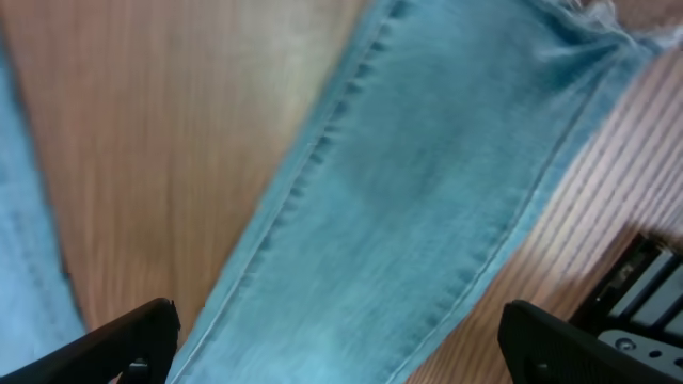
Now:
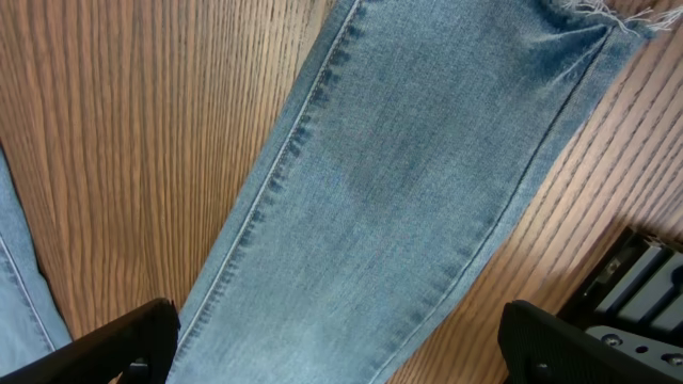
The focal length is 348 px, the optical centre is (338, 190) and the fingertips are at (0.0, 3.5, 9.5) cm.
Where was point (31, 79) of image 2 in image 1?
[70, 91]
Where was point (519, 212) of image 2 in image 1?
[533, 218]
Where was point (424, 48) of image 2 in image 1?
[442, 62]
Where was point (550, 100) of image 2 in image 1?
[563, 111]
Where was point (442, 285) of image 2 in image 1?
[457, 290]
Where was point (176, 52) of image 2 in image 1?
[204, 65]
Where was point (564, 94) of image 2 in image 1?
[577, 105]
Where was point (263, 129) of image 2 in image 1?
[285, 138]
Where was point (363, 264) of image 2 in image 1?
[379, 269]
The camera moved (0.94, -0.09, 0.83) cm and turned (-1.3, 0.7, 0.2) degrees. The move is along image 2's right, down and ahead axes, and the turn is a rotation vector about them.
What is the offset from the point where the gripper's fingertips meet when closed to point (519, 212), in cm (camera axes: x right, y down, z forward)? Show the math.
Same point in image 1: (533, 218)
Lens distortion: small
Corrected for the turn = (533, 218) rotated by (1.3, -0.7, -0.2) degrees = (527, 209)
Disparity in x = 527 - 519 = 8 px, too small to triangulate
Depth by eye: about 20.2 cm
Right of the camera = (x - centre x) * depth / focal length = (519 - 338) * 20.2 / 348 = 10.5 cm
Down from the camera = (y - centre y) * depth / focal length = (212 - 190) * 20.2 / 348 = 1.3 cm
Offset = (right, down, depth) - fingertips = (10.5, 1.3, 20.2) - (0.0, 3.5, 9.5) = (10.5, -2.2, 10.7) cm
Would closing now pinch that exact spot? no
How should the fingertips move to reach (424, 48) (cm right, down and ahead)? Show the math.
Same point in image 1: (442, 62)
Lens distortion: small
Corrected for the turn = (442, 62) rotated by (1.3, -0.7, -0.2) degrees = (438, 53)
Disparity in x = 438 - 424 = 14 px
Pixels from centre = 438 - 338 = 100 px
Depth = (focal length * move right - pixels from centre * move ahead) / disparity = (348 * 0.94 - 100 * 0.83) / 14 = (327.12 - 83) / 14 = 244.12 / 14 = 17.4 cm
Right of the camera = (x - centre x) * depth / focal length = (424 - 338) * 17.4 / 348 = 4.3 cm
Down from the camera = (y - centre y) * depth / focal length = (48 - 190) * 17.4 / 348 = -7.1 cm
Offset = (right, down, depth) - fingertips = (4.3, -7.1, 17.4) - (0.0, 3.5, 9.5) = (4.3, -10.6, 7.9) cm
Would closing now pinch that exact spot? no
